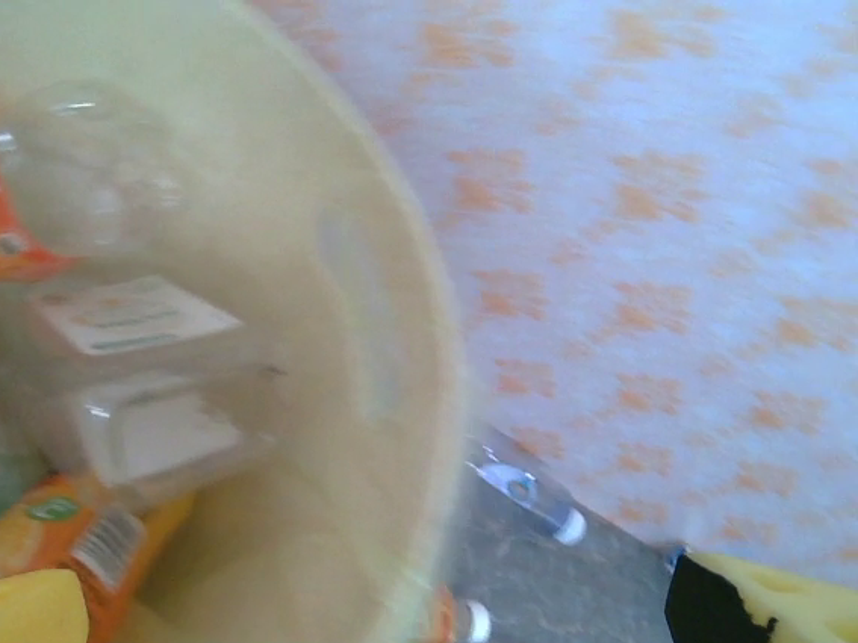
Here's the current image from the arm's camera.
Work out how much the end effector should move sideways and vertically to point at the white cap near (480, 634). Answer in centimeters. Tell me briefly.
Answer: Roughly 8.0 cm right and 30.0 cm down.
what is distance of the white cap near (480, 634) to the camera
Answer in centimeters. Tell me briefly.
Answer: Looks like 44.0 cm.
